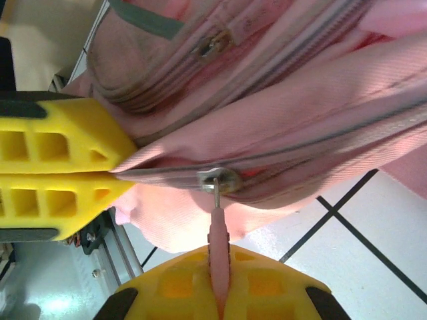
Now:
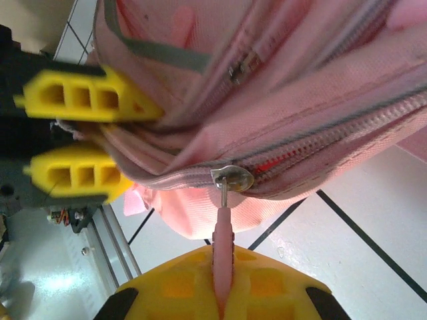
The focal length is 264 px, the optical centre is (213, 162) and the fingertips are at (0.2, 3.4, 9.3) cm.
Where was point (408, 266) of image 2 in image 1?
[420, 280]
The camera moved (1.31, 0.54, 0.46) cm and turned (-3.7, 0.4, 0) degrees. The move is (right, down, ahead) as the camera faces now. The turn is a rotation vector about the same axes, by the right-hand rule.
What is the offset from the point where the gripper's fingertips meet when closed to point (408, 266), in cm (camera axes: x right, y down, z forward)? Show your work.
In image 1: (420, 280)
Lens distortion: small
With the camera's turn undone = (420, 280) rotated by (3.7, -0.4, 0) degrees = (412, 260)
Shift in y = 260 - 266 = -6 px, too small to triangulate
Estimated depth ≈ 14.0 cm
Right of the camera ≈ 10.5 cm
Down from the camera ≈ 5.6 cm
From the fingertips = (right, down, depth) - fingertips = (10.5, 5.6, 14.0) - (0.2, 3.4, 9.3) = (10.3, 2.2, 4.7) cm
Is that point where the fingertips would close? no
